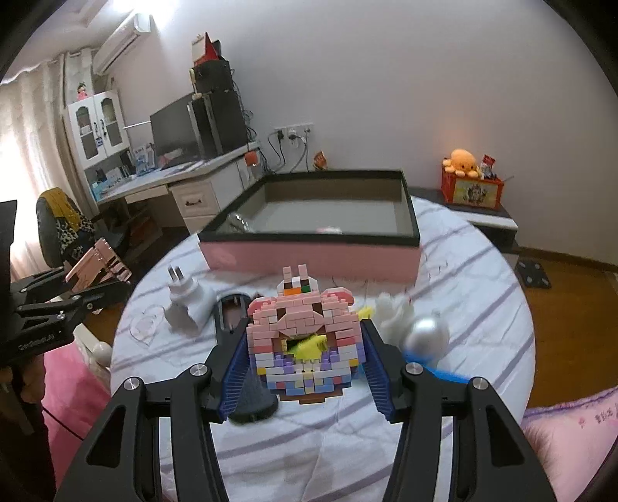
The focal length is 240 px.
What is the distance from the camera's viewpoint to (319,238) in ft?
0.823

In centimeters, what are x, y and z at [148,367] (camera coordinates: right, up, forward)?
(-16.9, -11.1, 20.2)

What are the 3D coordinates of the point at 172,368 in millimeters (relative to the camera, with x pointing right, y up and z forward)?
(-135, -106, 200)

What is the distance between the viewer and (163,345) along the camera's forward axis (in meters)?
0.225

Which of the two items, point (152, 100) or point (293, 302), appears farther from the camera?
point (152, 100)

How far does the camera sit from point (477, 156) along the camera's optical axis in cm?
97.1

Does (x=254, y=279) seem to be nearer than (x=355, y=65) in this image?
Yes

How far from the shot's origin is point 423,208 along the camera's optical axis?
0.373m

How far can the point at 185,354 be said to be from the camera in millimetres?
215

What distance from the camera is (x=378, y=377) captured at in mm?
78

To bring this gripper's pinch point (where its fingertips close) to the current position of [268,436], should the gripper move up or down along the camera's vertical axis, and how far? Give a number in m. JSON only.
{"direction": "down", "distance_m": 0.092}

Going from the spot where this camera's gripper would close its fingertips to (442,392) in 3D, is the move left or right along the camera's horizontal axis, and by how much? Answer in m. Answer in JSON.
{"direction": "right", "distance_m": 0.046}

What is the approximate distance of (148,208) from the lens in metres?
2.069

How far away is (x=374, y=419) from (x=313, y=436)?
0.152ft

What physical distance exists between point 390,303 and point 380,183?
0.306 m

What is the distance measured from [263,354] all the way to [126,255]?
2424 mm

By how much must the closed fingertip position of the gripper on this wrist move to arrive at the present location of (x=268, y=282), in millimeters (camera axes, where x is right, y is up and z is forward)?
(-45, 15, 160)

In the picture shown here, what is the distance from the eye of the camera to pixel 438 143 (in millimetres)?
1030

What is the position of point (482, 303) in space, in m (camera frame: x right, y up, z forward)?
(0.190, -0.041, 0.200)

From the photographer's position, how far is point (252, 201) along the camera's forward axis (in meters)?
0.432

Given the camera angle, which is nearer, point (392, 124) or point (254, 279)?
point (254, 279)

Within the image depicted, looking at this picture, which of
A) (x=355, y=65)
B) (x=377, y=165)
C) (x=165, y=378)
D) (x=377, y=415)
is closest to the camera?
(x=377, y=415)

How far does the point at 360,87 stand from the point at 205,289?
1.279 metres

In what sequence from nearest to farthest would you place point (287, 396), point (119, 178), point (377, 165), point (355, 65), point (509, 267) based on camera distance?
point (287, 396)
point (509, 267)
point (355, 65)
point (377, 165)
point (119, 178)

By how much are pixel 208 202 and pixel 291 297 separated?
115.1cm

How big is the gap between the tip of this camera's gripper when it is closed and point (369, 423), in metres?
0.092

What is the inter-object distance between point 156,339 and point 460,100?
1.498 meters
